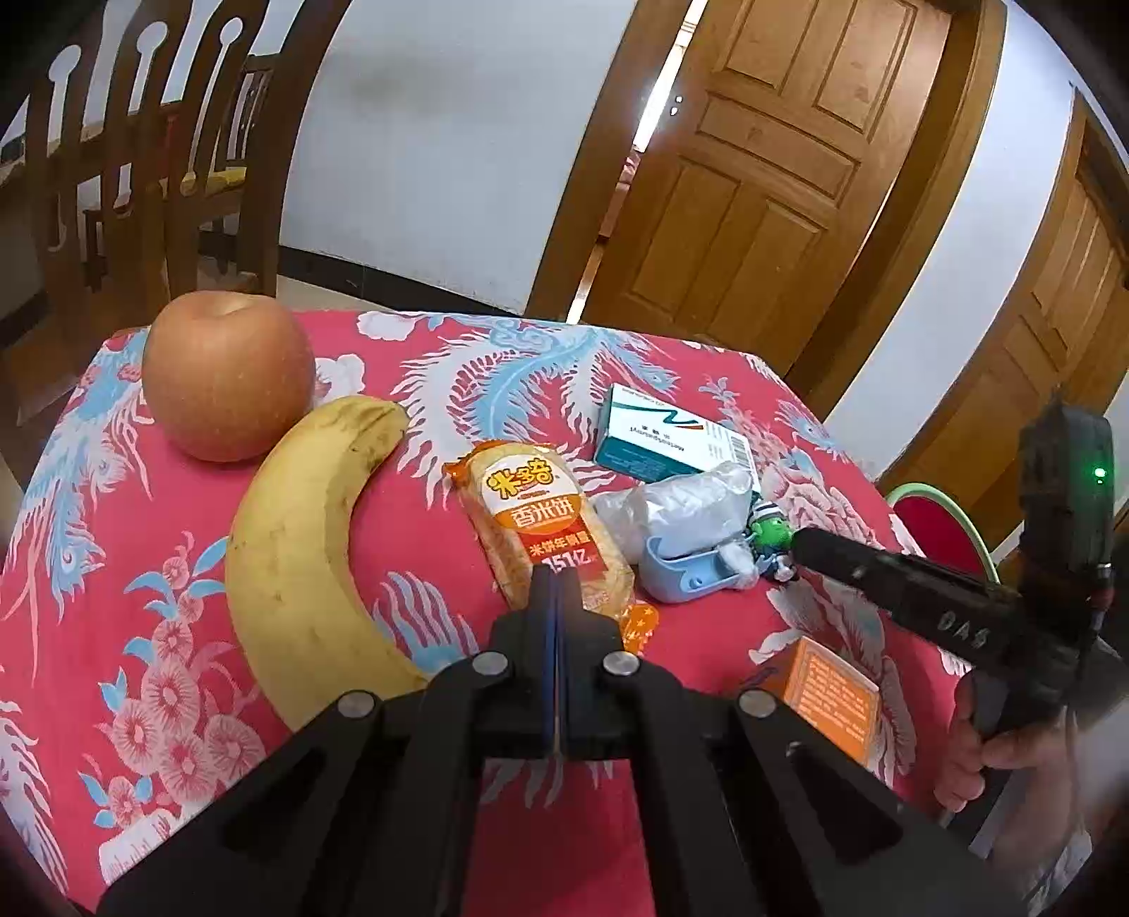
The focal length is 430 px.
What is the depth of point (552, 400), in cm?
24.1
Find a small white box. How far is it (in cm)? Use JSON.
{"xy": [648, 441], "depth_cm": 20.5}
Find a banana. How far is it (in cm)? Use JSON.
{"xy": [308, 635], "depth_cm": 8.6}
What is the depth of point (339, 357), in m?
0.210
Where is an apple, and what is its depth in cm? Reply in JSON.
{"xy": [229, 361], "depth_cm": 11.3}
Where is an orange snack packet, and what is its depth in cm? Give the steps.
Pixel: (530, 513)
Edges: (491, 566), (590, 507)
Size in the image = sqrt((590 - 491)^2 + (566 - 507)^2) = 115 px
Physical size ≈ 4.2 cm
Depth = focal length * physical size / size in the image = 430 * 4.2 / 115 = 15.7 cm
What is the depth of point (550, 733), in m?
0.066
